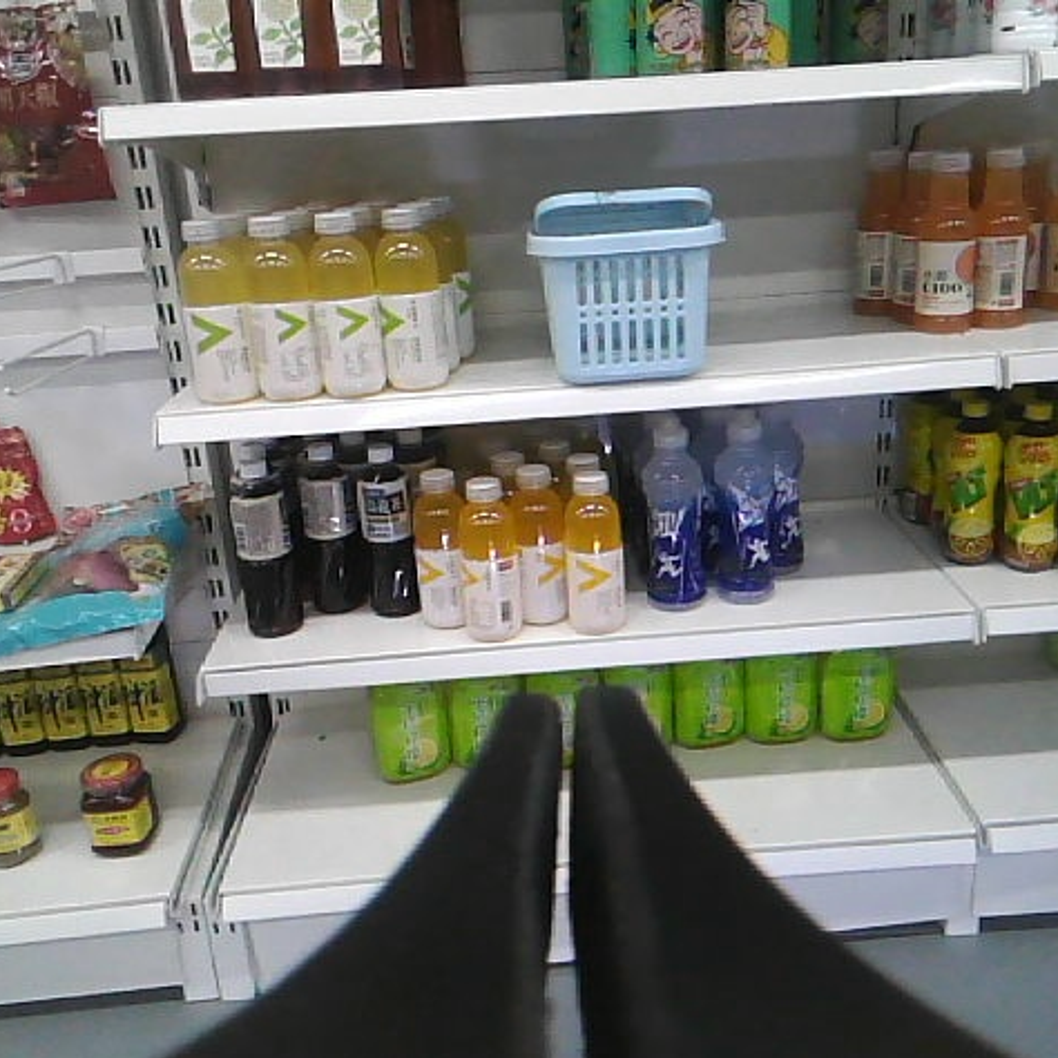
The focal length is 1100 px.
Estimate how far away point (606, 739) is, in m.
0.104
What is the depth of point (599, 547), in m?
1.224
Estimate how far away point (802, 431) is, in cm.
156.7
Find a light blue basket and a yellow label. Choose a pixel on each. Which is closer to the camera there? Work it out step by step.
Light blue basket: at (621, 255), depth ≈ 108.5 cm
Yellow label: at (119, 826), depth ≈ 131.3 cm
Comparison: 108.5 < 131.3
Closer: light blue basket
